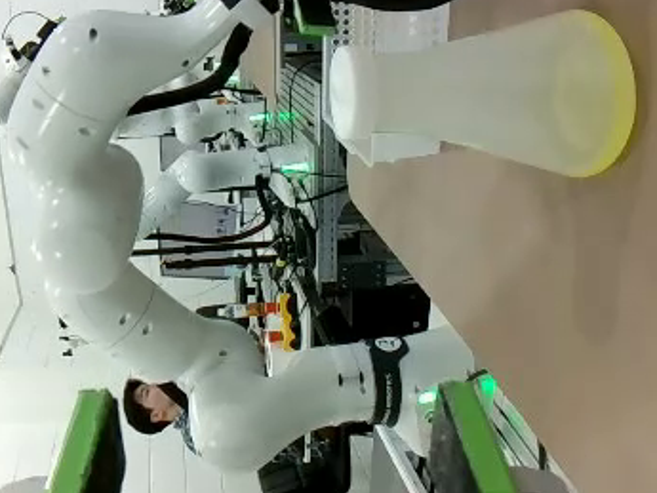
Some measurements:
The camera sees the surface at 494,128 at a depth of 39.6 cm.
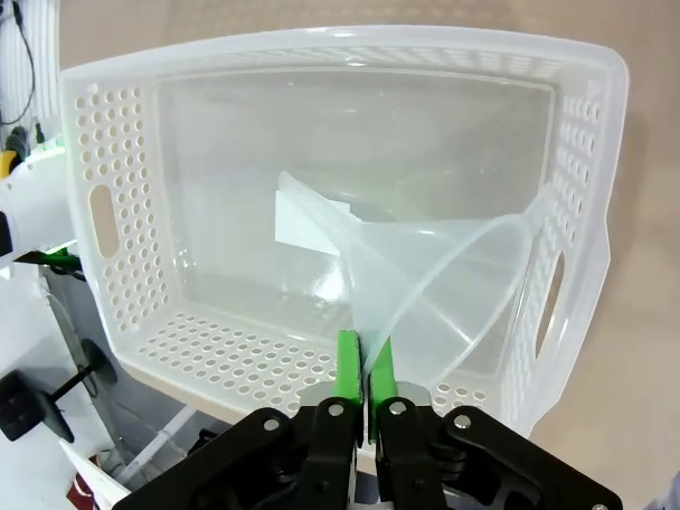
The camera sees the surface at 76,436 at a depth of 254.5 cm.
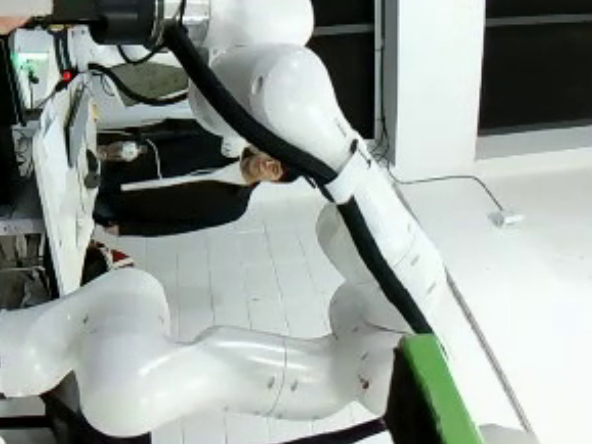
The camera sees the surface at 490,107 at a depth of 529.7 cm.
